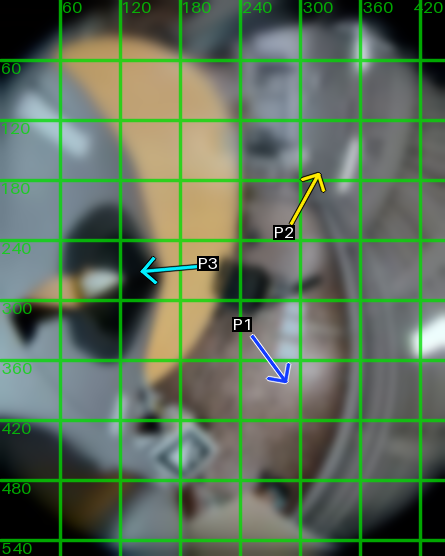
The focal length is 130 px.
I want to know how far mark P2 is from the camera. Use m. 3.81 m
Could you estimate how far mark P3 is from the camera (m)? 0.09 m
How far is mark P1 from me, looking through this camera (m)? 1.12 m
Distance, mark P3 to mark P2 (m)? 6.83 m
